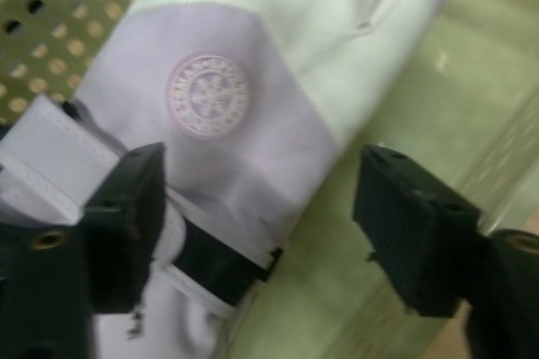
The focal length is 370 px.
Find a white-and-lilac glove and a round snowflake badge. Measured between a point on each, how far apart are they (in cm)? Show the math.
White-and-lilac glove: pixel (248, 63), depth ≈ 12.8 cm
Round snowflake badge: pixel (209, 83), depth ≈ 12.8 cm
Gap in the image plane ≈ 1.5 cm
Depth gap = 12.8 - 12.8 = 0.0 cm
Total distance = √(gap in the image plane² + depth gap²) = √(1.5² + 0.0²) = 1.5 cm
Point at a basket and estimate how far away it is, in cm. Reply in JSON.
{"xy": [480, 114], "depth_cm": 17.2}
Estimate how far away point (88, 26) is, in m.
0.210
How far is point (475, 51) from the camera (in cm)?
18.3
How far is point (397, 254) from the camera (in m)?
0.078
